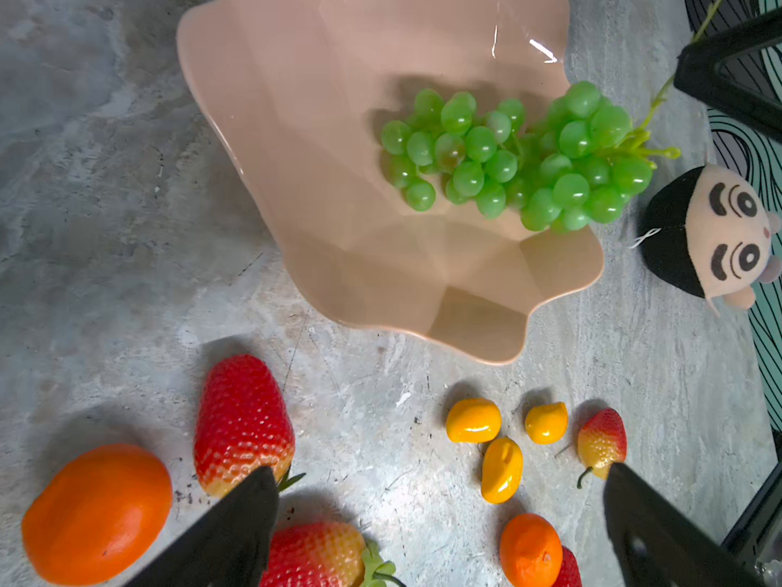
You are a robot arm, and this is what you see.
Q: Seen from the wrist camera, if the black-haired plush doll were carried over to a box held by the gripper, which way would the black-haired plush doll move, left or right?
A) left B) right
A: A
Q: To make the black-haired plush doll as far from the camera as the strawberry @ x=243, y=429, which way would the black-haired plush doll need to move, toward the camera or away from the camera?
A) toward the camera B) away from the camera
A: A
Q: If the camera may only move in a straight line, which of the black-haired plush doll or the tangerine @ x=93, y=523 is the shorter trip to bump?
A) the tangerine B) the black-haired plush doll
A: A
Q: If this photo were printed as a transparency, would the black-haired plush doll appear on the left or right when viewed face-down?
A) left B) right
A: A
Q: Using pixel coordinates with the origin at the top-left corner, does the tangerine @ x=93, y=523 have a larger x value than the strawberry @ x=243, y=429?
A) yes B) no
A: B
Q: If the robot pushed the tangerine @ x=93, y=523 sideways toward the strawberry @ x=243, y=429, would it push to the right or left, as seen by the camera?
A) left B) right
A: B
